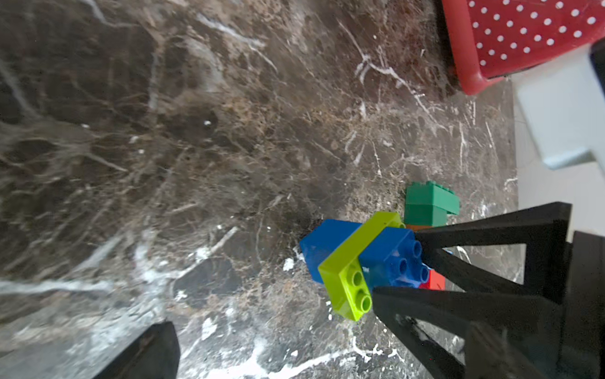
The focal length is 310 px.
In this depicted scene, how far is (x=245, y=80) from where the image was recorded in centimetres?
20.1

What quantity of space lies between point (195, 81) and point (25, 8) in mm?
74

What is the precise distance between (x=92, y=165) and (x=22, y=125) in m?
0.028

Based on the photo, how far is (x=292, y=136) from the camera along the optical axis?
228 millimetres

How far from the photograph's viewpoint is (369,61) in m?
0.294

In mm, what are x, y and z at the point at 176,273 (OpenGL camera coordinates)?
(-67, -41, -173)

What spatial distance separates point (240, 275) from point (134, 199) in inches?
2.95

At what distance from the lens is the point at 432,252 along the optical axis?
0.187 meters

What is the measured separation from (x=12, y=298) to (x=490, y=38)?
470mm

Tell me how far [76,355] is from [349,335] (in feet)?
0.619

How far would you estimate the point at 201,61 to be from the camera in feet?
0.599

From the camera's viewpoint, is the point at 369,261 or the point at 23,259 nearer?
the point at 23,259

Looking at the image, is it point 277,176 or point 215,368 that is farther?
point 277,176

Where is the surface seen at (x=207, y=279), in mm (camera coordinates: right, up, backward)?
(-54, -47, -185)

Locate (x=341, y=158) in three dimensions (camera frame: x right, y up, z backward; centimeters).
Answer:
(3.3, 2.6, -26.4)

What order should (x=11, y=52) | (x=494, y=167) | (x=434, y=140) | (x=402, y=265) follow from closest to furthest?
(x=11, y=52)
(x=402, y=265)
(x=434, y=140)
(x=494, y=167)

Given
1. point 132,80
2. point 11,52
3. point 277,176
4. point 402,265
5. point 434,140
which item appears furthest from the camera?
point 434,140

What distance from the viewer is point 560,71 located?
83 mm

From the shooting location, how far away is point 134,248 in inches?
6.30

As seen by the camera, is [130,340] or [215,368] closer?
[130,340]

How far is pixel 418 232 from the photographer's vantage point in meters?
0.190

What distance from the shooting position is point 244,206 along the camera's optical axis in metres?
0.201

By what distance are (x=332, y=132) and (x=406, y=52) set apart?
164 millimetres
